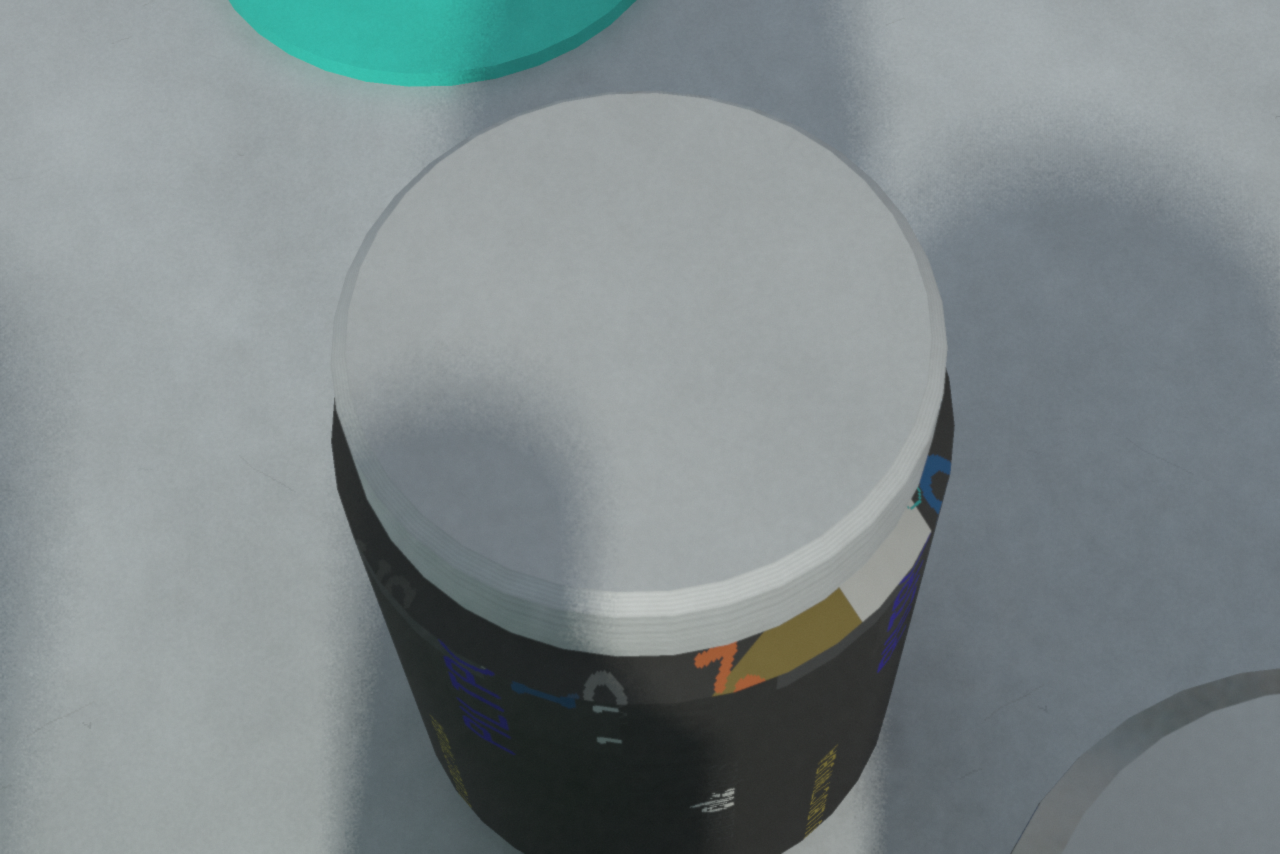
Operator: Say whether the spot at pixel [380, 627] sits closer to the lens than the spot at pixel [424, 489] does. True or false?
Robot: false
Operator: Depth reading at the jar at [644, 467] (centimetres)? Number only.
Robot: 19.9
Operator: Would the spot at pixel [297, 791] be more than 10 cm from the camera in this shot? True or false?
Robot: true
